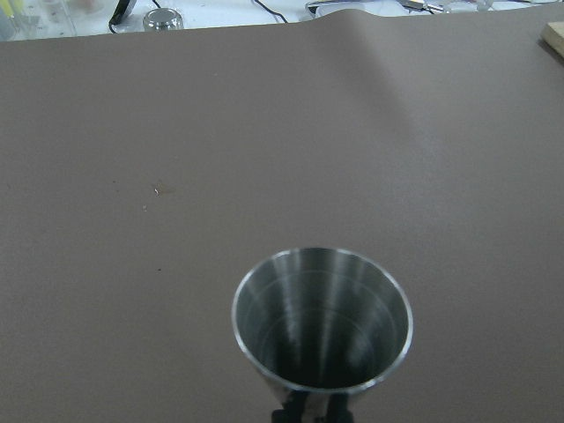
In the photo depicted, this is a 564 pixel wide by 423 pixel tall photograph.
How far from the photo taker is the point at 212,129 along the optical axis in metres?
0.35

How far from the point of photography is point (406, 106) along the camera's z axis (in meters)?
0.38

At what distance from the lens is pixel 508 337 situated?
0.791 ft

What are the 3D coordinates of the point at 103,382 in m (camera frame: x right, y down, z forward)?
(-0.096, 0.091, 0.220)

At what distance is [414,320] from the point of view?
0.25 m

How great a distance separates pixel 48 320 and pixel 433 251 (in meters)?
0.25

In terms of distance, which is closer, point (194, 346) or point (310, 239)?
point (194, 346)

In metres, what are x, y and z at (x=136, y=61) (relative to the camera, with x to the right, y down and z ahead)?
(-0.150, -0.157, 0.421)

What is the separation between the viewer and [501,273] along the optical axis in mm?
268

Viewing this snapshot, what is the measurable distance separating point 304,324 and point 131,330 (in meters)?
0.12

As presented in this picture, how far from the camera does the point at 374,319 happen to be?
16.8 centimetres

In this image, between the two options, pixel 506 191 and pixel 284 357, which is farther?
pixel 506 191

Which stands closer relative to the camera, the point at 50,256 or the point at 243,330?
the point at 243,330

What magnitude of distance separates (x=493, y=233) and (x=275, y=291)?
19.4 centimetres

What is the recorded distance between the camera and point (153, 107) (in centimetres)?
37.2

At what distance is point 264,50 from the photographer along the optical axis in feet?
1.44

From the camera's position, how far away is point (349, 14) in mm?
480

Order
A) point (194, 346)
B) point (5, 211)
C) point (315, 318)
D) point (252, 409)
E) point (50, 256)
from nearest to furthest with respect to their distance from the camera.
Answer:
point (315, 318) → point (252, 409) → point (194, 346) → point (50, 256) → point (5, 211)

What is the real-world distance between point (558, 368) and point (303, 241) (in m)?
0.17

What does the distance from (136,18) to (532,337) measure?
706mm

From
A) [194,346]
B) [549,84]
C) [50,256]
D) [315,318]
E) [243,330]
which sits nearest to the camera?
[243,330]

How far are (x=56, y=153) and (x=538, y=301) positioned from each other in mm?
367

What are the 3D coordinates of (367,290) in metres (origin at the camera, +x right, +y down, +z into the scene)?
(0.035, 0.031, 0.168)
